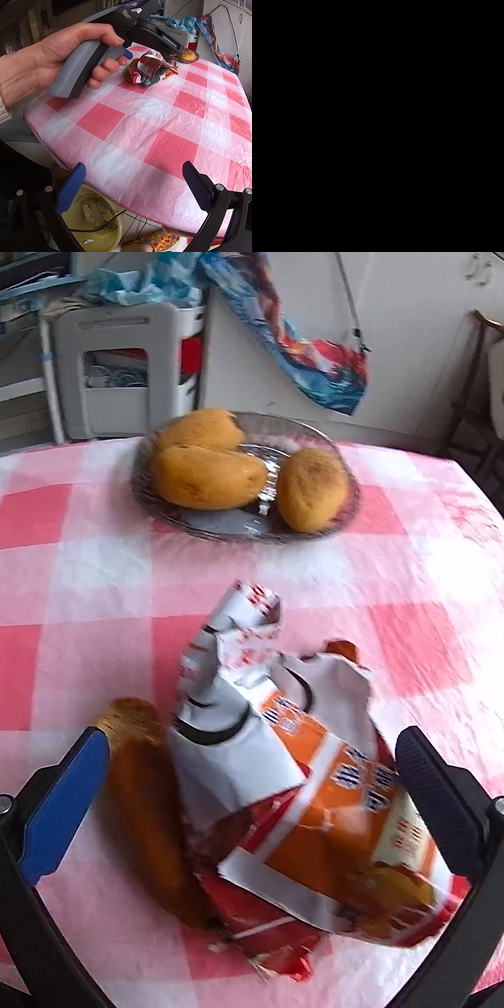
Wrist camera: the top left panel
Operator: From where the camera stands, is pixel (199, 140) or the yellow basin at (95, 217) closer?
Robot: pixel (199, 140)
Operator: In this picture, how far from the camera is pixel (79, 196)? In m, please.
Robot: 0.359 m
Operator: In the actual world, the yellow basin at (95, 217) is how far from pixel (199, 135)? In m, please.
Robot: 0.452 m
Operator: From the camera, how far is pixel (215, 104)? In m, please.
Robot: 0.186 m
